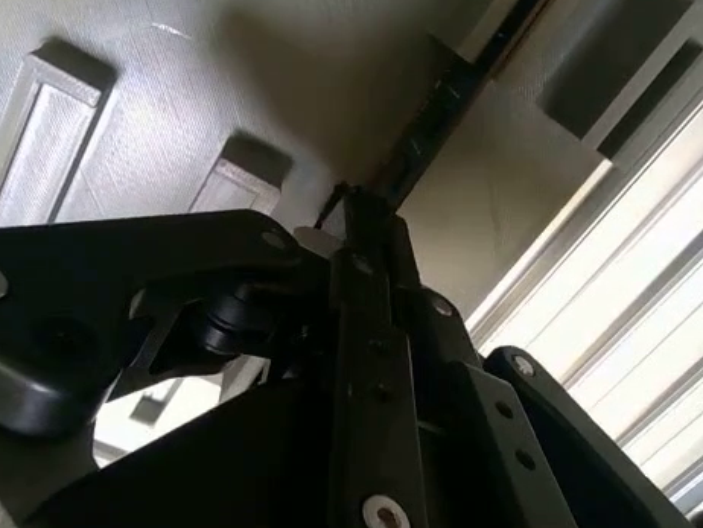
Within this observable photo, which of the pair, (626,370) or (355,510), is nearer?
(355,510)

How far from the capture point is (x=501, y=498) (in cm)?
7.3

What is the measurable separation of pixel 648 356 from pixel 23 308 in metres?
0.201

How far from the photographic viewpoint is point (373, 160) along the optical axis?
15.7 centimetres

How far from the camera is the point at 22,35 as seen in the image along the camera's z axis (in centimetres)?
13.5

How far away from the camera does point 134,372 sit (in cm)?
9.2

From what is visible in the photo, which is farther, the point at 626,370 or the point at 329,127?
the point at 626,370

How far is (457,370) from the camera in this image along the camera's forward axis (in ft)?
0.316

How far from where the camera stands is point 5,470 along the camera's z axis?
63 mm

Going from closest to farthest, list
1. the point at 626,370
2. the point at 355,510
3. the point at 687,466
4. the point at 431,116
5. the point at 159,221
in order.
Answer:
1. the point at 355,510
2. the point at 159,221
3. the point at 431,116
4. the point at 626,370
5. the point at 687,466

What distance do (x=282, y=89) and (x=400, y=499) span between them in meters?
0.107

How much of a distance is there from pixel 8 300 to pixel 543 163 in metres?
0.134

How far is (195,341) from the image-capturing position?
0.338 feet

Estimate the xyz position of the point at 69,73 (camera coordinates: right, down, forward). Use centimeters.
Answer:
(-6.3, -4.3, 13.2)

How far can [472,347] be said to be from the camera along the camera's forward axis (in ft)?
0.361

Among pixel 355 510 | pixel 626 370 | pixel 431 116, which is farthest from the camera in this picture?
pixel 626 370

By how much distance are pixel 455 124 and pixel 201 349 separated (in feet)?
0.274

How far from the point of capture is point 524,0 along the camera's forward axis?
4.91 inches

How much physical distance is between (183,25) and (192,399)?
0.120 meters

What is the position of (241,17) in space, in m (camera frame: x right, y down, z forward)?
(-0.025, -0.057, 0.137)

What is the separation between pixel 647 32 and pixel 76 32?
12.9cm

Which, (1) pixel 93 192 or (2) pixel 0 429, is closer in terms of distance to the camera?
(2) pixel 0 429

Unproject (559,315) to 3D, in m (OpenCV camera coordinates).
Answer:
(0.068, 0.017, 0.198)
